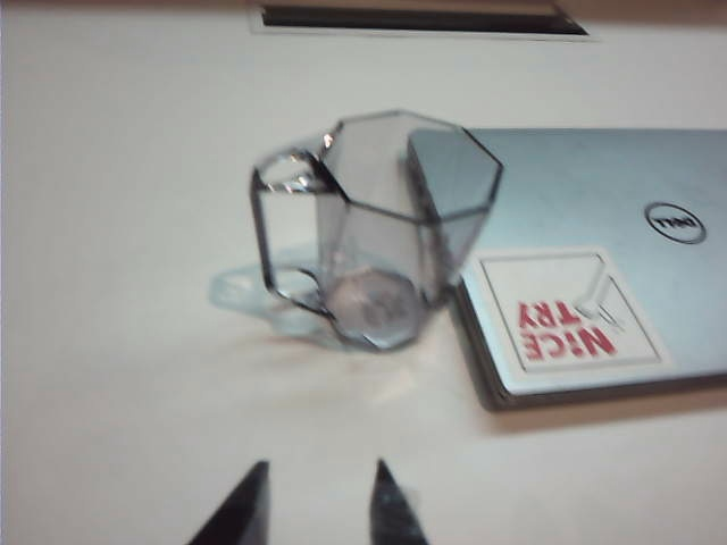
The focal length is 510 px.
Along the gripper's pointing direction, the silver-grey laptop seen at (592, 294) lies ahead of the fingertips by 187 millimeters.
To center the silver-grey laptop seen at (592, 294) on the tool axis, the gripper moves 131 millimeters right and 73 millimeters down.
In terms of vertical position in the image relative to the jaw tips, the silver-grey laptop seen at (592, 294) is further up.
